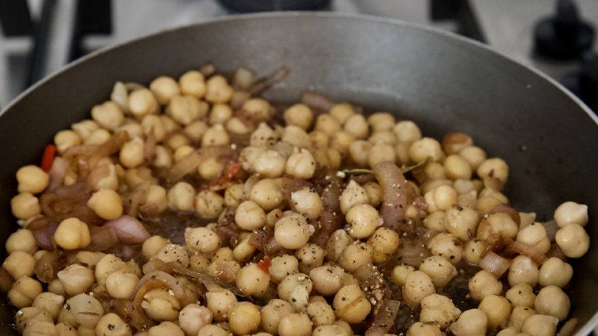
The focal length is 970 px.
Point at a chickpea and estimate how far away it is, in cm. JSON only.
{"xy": [438, 310], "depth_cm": 31.8}
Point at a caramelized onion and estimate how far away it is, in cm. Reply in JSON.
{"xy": [128, 230], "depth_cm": 34.8}
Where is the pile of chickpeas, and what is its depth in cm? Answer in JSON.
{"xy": [289, 285], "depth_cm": 32.3}
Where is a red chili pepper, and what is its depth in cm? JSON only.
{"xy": [223, 177], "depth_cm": 36.1}
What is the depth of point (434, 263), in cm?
33.1
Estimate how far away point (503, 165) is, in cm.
36.0
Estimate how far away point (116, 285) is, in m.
0.323
